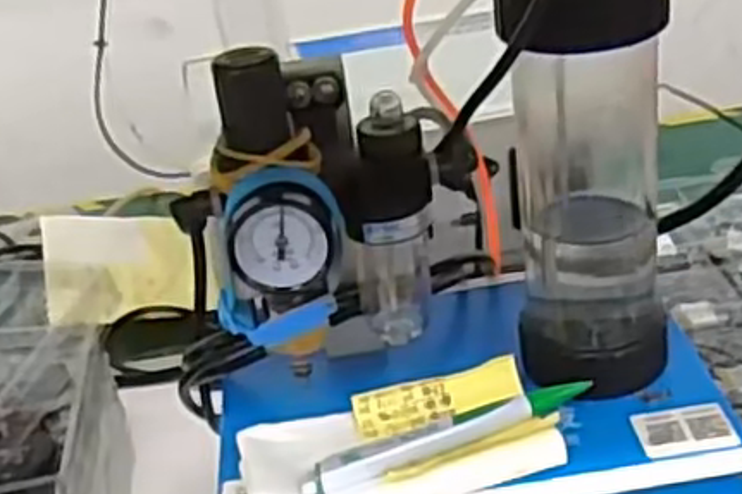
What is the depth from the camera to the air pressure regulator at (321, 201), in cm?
45.7
